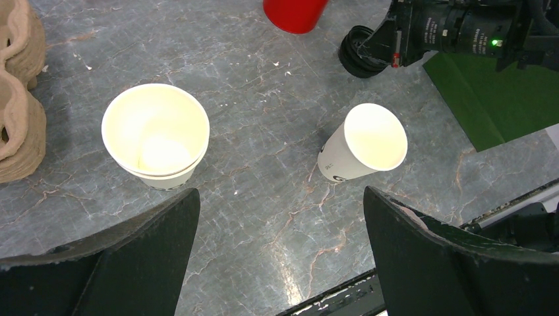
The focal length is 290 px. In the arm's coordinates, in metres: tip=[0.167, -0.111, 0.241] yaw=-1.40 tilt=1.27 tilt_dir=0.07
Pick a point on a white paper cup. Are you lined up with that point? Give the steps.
White paper cup: at (364, 149)
Where the gripper would land if lowered vertically: (226, 237)
Offset right in the picture: about 0.158 m
Offset up in the picture: about 0.105 m
Picture right, in the arm's axes = (cos(yaw), sin(yaw)) = (cos(-1.40), sin(-1.40)) = (0.170, -0.985)
Picture up, in the arm's axes = (-sin(yaw), cos(yaw)) = (0.985, 0.170)
Move = offset right * picture right + offset up * picture up = 0.158 * (0.170, -0.985) + 0.105 * (0.985, 0.170) = (0.130, -0.138) m
New position = tip + move = (0.167, -0.111) + (0.130, -0.138) = (0.297, -0.249) m
Length of the move = sqrt(0.130^2 + (-0.138)^2) = 0.190 m
Lined up (within 0.02 m)? 0.190 >= 0.02, so no
